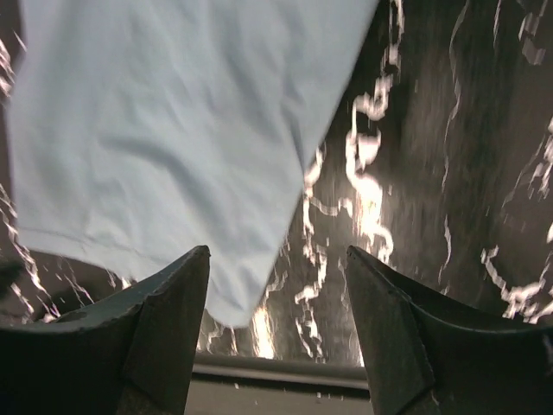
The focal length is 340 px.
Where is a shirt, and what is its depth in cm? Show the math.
Pixel: (173, 130)
Opposite edges: (24, 53), (307, 165)
Span in the image = √((307 - 24)² + (165 - 53)²) = 304 px
Physical span ≈ 22.9 cm
Distance from the camera = focal length × physical span / span in the image = 340 × 22.9 / 304 = 25.6 cm
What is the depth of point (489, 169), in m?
0.220
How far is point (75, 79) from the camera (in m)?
0.249
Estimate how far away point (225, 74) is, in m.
0.220
